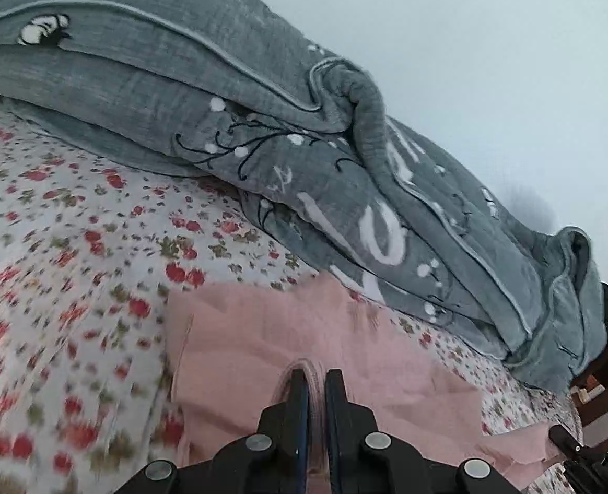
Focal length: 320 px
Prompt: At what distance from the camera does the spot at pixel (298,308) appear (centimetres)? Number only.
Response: 32.9

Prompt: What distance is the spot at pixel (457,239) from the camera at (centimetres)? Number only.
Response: 46.5

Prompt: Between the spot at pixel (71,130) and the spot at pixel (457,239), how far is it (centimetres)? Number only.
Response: 57.3

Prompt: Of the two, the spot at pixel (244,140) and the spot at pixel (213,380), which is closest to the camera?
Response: spot at pixel (213,380)

